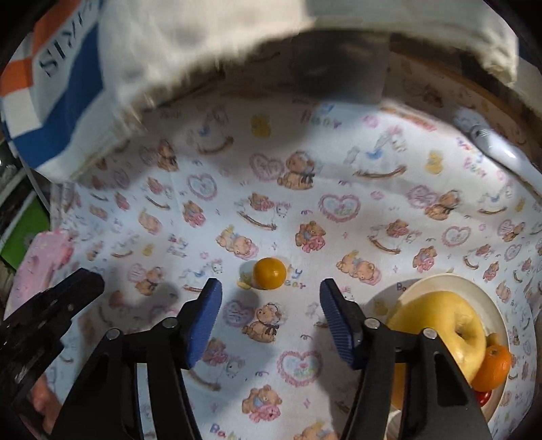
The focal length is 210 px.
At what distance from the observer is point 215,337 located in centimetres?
15.7

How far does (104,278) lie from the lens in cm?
19.4

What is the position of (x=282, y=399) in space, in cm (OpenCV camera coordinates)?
(0.9, 13.2, 11.9)

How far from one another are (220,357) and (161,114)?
22.3cm

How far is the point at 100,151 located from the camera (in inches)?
4.81

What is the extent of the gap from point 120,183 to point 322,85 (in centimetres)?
26.4

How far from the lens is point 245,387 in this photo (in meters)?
0.128

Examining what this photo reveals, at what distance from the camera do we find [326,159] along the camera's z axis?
142mm

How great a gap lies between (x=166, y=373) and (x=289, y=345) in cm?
12.5

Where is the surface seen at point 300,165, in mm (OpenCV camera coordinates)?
(22, -48, 152)

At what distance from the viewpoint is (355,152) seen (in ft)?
0.428

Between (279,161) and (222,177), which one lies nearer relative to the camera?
(279,161)

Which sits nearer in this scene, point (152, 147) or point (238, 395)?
point (238, 395)

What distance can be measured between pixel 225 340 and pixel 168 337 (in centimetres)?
10.6

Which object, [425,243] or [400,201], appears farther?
[425,243]

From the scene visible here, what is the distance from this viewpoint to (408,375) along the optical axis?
0.053 metres

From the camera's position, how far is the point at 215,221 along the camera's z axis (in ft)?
0.740
